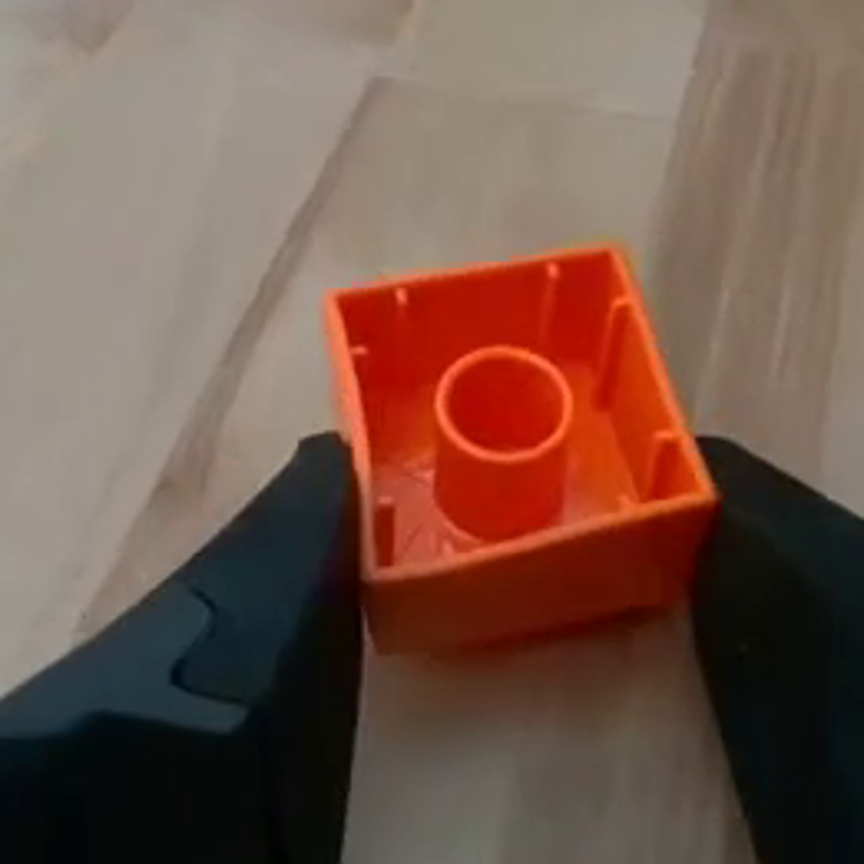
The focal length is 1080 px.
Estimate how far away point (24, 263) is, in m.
0.146
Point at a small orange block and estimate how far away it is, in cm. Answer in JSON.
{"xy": [458, 418], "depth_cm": 10.4}
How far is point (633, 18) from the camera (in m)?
0.175
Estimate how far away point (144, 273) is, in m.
0.144
